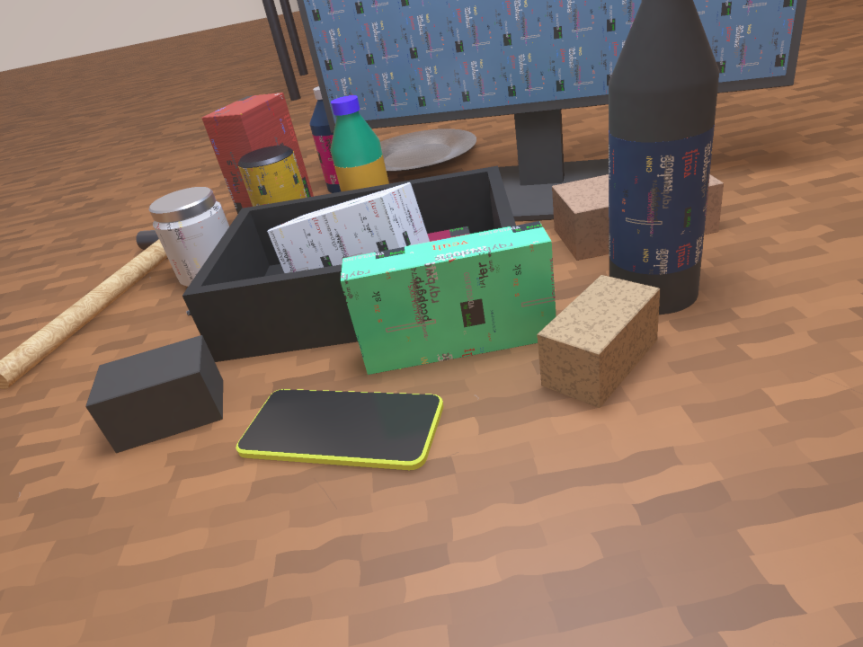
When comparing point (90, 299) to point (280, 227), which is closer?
point (280, 227)

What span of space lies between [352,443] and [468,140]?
674 mm

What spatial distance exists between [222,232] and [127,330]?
0.151 metres

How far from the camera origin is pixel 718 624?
0.286m

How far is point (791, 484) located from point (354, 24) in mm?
648

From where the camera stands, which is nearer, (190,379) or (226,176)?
(190,379)

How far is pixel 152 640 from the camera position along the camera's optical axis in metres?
0.329

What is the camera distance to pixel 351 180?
67.2 centimetres

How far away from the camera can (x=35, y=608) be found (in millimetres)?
360

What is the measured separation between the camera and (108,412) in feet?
1.477

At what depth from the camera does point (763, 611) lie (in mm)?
287

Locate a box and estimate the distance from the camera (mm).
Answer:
(450, 296), 465 mm

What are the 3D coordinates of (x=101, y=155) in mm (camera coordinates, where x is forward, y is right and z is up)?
(1397, -787, 399)

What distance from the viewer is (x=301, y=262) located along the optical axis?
0.584 meters

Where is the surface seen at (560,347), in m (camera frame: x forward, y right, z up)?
(0.415, 0.091, -0.017)

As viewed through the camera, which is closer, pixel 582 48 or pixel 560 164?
pixel 582 48

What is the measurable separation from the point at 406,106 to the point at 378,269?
0.366 metres

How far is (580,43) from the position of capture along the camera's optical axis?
64.9cm
